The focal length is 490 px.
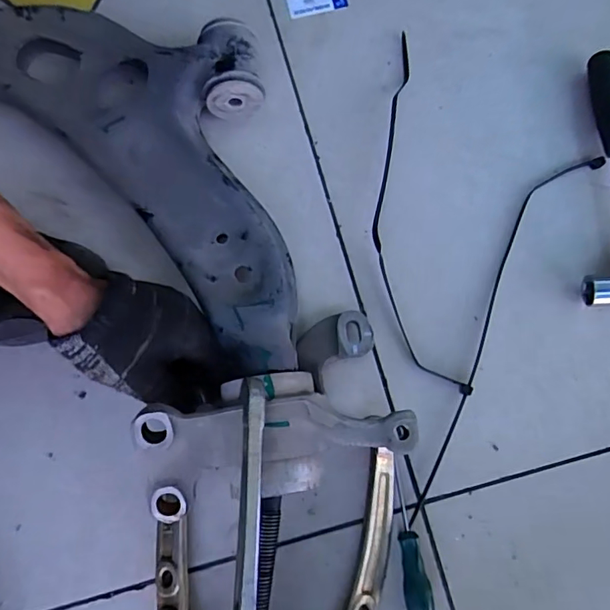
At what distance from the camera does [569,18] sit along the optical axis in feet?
1.614

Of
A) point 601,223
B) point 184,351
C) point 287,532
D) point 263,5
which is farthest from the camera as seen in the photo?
point 263,5

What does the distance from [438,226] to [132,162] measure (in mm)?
281

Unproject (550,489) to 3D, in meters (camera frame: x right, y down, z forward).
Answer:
(0.204, 0.153, 0.409)

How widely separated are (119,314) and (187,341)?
52 millimetres

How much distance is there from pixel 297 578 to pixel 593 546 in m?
0.242

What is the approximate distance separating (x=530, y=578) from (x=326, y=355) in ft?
0.795

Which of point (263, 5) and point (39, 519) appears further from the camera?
point (263, 5)

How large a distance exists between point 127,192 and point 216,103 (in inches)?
4.42

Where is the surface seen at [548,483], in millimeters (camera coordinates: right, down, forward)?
(203, 149, 409)

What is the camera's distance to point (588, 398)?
0.425 metres

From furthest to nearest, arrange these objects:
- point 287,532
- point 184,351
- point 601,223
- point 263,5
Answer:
point 263,5 > point 601,223 > point 287,532 > point 184,351

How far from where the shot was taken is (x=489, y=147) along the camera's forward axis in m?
0.475

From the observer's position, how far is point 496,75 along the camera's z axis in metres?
0.483

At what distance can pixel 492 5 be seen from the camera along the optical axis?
0.491 meters

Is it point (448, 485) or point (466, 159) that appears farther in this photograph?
point (466, 159)

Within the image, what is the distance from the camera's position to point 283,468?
32.8cm

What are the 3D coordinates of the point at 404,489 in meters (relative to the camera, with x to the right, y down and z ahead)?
(0.083, 0.153, 0.408)

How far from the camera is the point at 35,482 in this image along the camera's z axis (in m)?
0.412

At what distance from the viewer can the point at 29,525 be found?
406 millimetres

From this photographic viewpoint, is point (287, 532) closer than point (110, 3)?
Yes

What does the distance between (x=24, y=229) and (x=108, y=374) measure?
11.1cm

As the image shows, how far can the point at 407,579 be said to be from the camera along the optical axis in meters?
0.384
